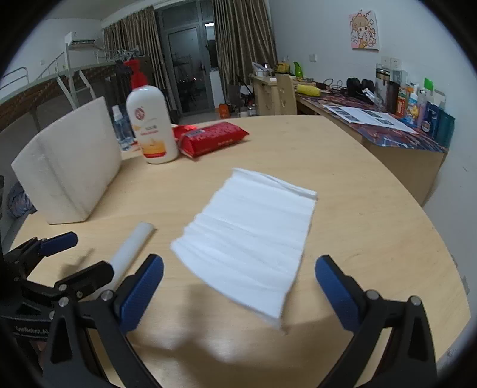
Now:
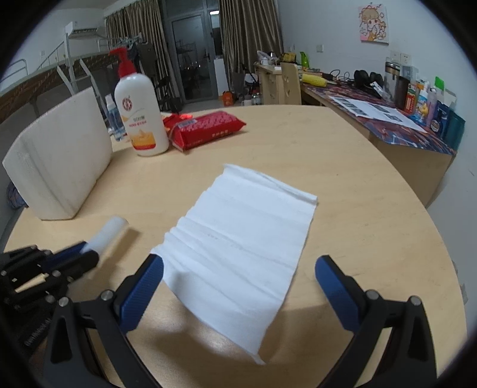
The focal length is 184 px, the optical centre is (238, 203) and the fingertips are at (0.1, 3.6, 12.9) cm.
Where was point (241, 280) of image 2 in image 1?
[257, 261]
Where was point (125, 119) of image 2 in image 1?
[137, 128]
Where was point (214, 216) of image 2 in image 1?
[228, 211]
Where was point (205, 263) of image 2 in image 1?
[224, 249]
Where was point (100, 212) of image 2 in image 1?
[114, 214]
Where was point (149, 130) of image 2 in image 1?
[160, 139]
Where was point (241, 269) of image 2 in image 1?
[257, 252]
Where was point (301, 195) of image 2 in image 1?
[303, 192]
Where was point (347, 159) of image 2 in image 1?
[341, 161]
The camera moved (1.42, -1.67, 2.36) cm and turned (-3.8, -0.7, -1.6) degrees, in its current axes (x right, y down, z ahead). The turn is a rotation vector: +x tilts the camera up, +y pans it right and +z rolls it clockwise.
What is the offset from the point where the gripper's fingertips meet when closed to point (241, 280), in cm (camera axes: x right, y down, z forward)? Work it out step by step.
In image 1: (257, 261)
Lens distortion: small
Without the rotation = (257, 261) rotated by (3.8, 0.7, 1.6) degrees = (257, 248)
Shift in y = 248 − 280 = -32 px
Pixels from centre = 248 − 203 = 45 px
Depth = (focal length × move down − pixels from centre × move ahead) / shift = (184 × (-1.67) − 45 × 2.36) / (-32) = (-307.28 − 106.2) / (-32) = -413.48 / (-32) = 12.9 cm
Right of the camera ≈ 0.2 cm
Down from the camera ≈ 5.8 cm
From the fingertips = (right, down, depth) − fingertips = (0.2, 5.8, 12.9) − (0.1, 3.6, 12.9) = (0.1, 2.2, 0.0) cm
Between the fingers? no
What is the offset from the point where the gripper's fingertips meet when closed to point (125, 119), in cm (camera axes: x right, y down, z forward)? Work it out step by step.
In image 1: (137, 128)
Lens distortion: too large to triangulate
Estimated depth ≈ 23.1 cm
Right of the camera ≈ -18.1 cm
Down from the camera ≈ -13.4 cm
From the fingertips = (right, down, depth) − fingertips = (-18.1, -13.4, 23.1) − (0.1, 3.6, 12.9) = (-18.2, -17.0, 10.2) cm
Between the fingers? no
